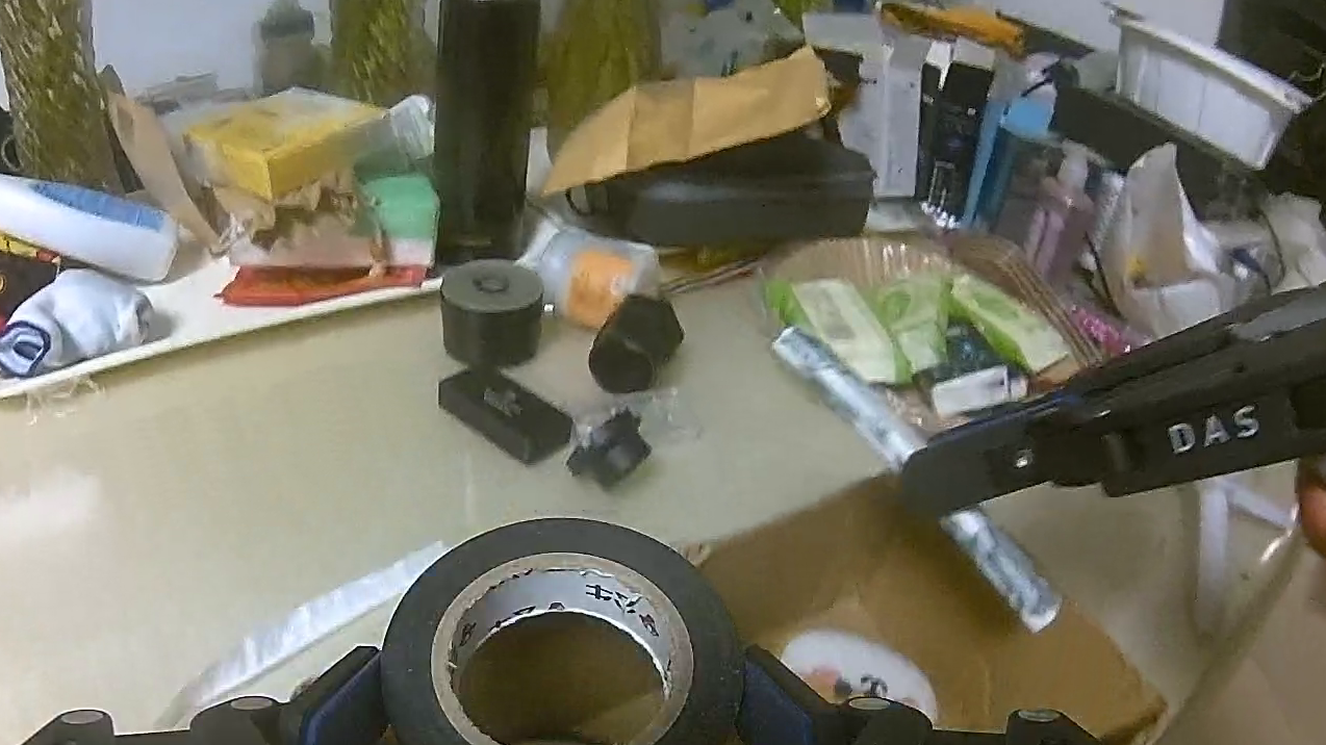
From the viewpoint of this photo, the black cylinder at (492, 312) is 16 inches away.
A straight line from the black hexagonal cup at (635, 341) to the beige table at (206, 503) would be 9 inches long.
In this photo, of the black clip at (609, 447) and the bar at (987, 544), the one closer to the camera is the bar.
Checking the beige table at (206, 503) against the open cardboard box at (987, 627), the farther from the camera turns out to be the beige table.
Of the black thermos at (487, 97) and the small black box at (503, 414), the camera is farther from the black thermos.
